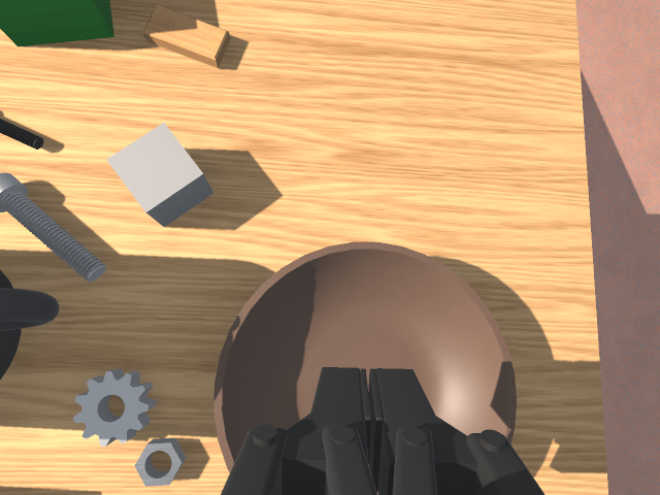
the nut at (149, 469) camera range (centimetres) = 18
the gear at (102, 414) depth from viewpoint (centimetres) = 18
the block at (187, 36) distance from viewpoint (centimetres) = 21
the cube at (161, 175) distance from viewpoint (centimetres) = 18
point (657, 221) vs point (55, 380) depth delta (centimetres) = 87
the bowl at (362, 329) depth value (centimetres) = 20
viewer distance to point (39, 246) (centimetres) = 20
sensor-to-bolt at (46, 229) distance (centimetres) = 19
